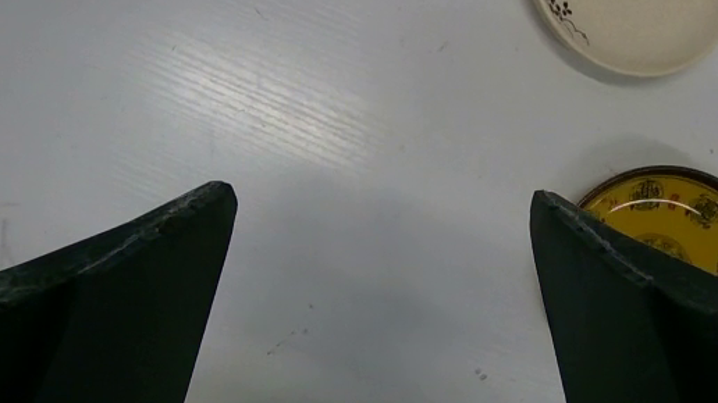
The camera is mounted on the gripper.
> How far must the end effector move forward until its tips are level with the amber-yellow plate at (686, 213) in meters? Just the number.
0.112
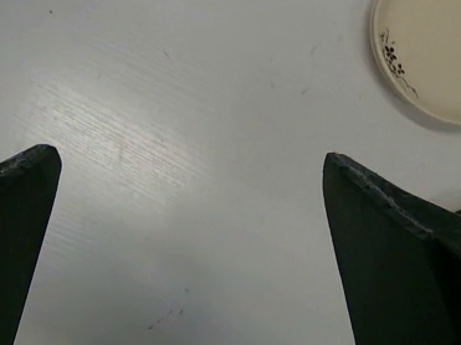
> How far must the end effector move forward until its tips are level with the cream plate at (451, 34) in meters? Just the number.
0.241
